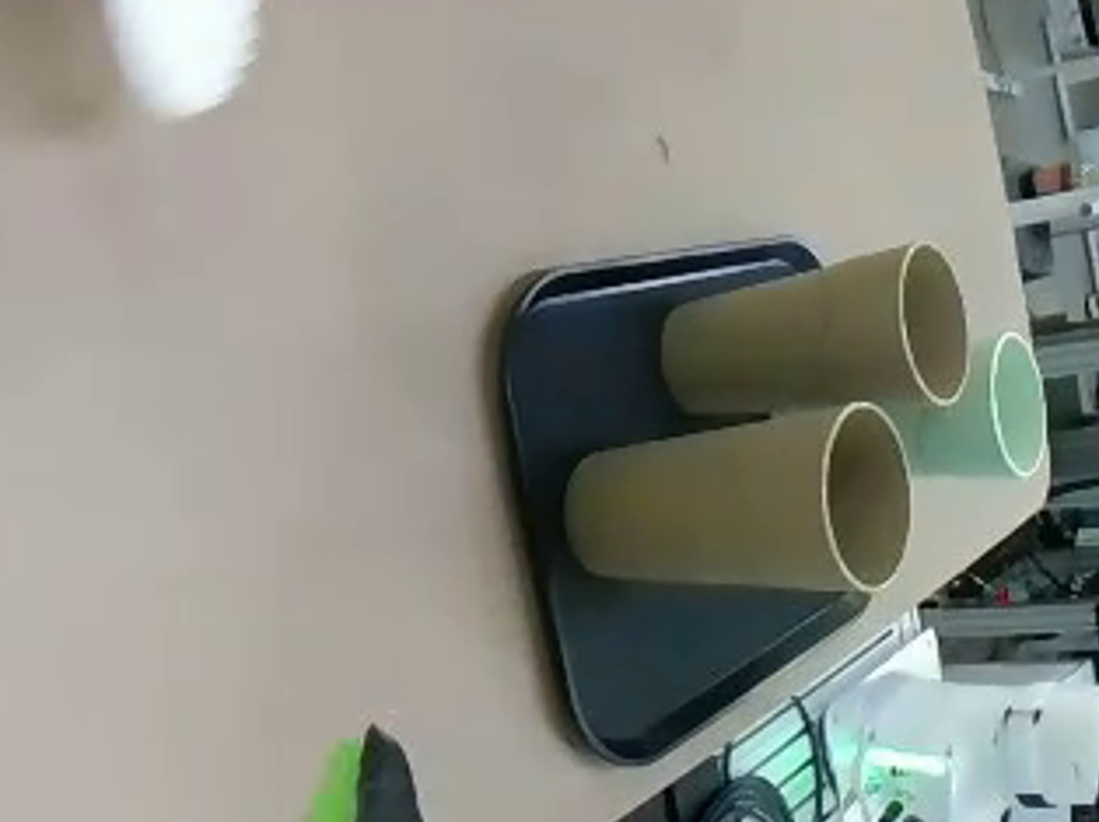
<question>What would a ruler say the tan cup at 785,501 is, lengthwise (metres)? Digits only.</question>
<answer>0.168</answer>
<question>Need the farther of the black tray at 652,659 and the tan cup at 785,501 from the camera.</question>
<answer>black tray</answer>
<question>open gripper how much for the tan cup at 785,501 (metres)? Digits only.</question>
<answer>0.073</answer>
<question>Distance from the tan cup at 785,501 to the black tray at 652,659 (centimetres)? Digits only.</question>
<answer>18.0</answer>
